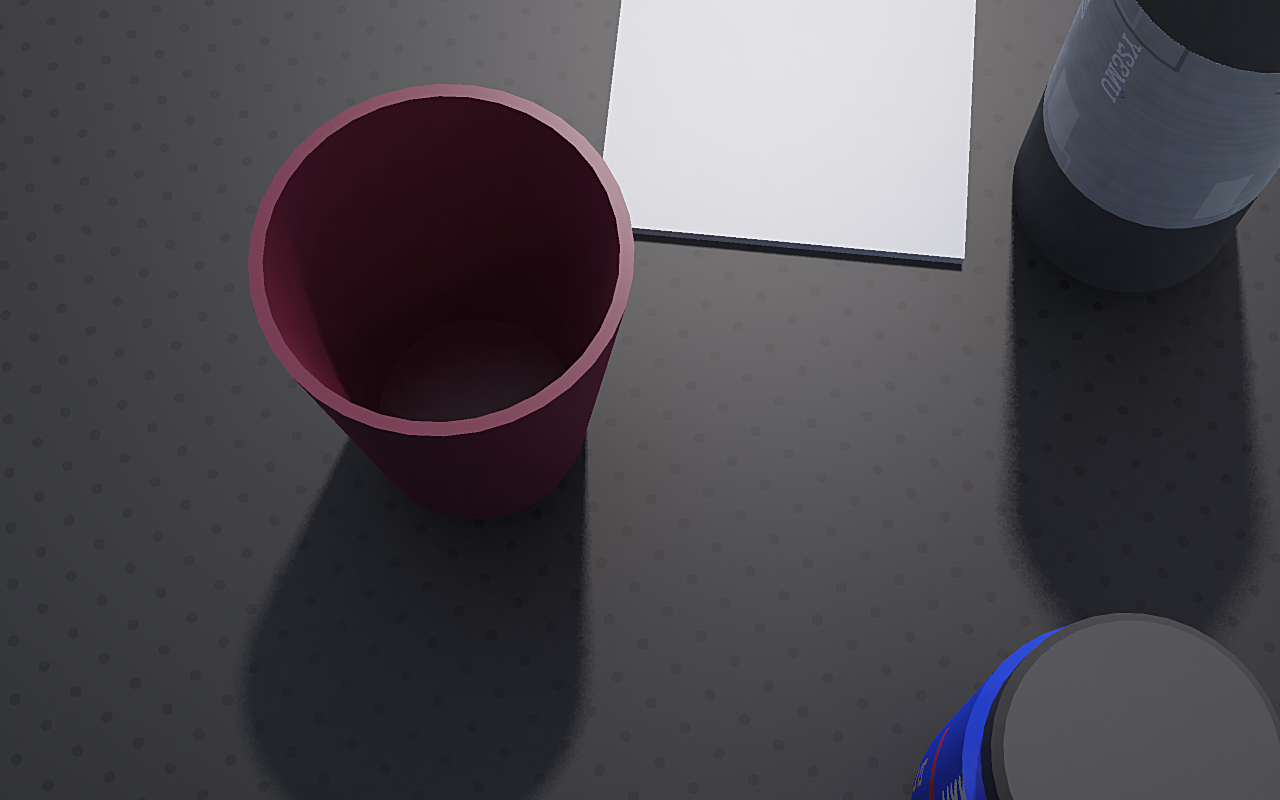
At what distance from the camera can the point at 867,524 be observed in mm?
472

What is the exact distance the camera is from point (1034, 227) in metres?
0.49

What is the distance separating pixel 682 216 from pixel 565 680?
0.420 ft

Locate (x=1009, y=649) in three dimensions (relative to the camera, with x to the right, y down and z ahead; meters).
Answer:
(0.092, 0.062, 0.461)

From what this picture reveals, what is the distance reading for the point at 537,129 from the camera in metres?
0.40

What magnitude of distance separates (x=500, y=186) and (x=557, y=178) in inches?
0.84

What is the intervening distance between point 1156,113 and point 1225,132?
1.5 centimetres

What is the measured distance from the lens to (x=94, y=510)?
1.547 ft

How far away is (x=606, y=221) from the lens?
39.9cm

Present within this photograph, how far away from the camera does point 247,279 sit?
0.49 m

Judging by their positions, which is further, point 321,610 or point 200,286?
point 200,286

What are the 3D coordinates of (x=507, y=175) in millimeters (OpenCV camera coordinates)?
(-30, -51, 423)

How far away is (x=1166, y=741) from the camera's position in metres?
0.35

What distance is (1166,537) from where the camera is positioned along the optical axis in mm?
471

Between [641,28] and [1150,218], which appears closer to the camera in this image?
[1150,218]

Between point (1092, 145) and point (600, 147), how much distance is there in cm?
13.6

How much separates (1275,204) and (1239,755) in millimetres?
201

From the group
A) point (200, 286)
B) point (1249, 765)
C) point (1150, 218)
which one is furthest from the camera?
point (200, 286)

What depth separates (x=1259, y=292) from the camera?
0.49 meters

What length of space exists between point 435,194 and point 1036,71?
7.25 inches

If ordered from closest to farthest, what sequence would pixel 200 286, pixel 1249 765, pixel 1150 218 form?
1. pixel 1249 765
2. pixel 1150 218
3. pixel 200 286

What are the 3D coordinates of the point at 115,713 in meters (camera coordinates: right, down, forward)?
(-0.128, 0.077, 0.454)

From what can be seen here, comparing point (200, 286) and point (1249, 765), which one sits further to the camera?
point (200, 286)
